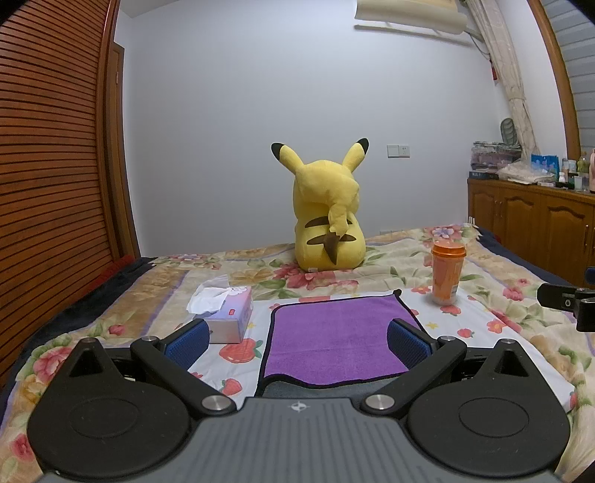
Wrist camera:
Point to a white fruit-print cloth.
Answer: column 465, row 323
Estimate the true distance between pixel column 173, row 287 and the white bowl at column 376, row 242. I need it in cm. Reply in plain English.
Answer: This photo doesn't show any white bowl.
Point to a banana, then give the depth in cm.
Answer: This image doesn't seem to have a banana in it.
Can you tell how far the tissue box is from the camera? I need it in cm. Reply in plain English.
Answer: Estimated at 47.6 cm.
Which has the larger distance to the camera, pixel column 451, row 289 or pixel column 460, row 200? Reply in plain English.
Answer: Farther: pixel column 460, row 200
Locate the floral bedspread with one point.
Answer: column 402, row 260
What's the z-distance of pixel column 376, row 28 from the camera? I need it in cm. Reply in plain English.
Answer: 143.1 cm from the camera.
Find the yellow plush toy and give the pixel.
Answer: column 327, row 219
